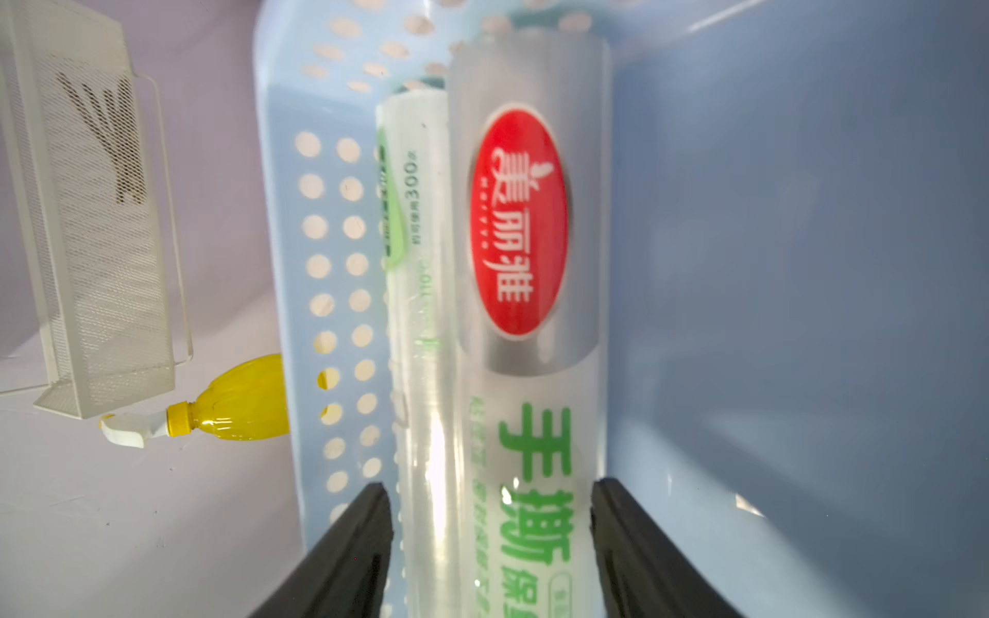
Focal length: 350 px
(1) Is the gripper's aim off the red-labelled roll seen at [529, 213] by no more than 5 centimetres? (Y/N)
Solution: N
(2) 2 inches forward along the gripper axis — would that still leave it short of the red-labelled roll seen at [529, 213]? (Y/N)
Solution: N
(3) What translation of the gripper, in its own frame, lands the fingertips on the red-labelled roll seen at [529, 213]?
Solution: right: 1.0 centimetres, then up: 6.8 centimetres, then forward: 2.5 centimetres
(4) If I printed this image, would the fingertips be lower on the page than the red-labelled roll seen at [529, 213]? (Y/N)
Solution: Y
